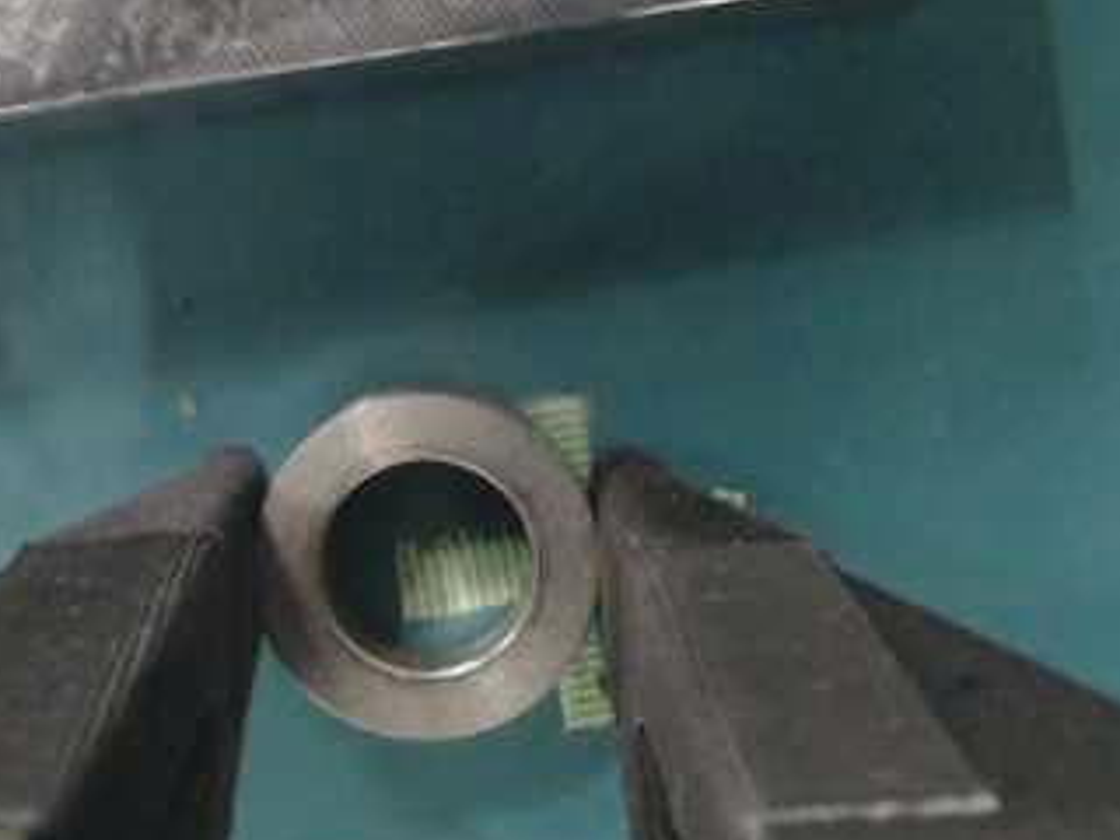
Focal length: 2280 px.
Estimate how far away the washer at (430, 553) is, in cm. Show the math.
Actual span ≈ 2.6 cm
Opposite edges: (430, 393), (430, 740)
Apparent span = 740 − 393 = 347 px
Depth = focal length × actual span ÷ apparent span = 2280 × 2.6 ÷ 347 = 17.1 cm
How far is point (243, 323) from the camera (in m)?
0.170
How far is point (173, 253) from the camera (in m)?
0.169
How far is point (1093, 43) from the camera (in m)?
0.169
